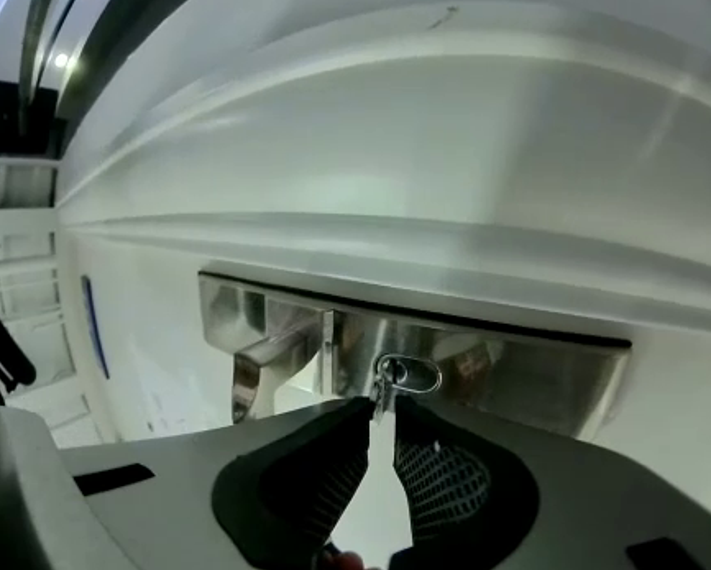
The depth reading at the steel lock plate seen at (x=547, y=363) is 10.8 cm.
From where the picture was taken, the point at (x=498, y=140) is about 7.4 cm away.
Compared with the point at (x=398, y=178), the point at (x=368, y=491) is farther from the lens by 8.7 cm.
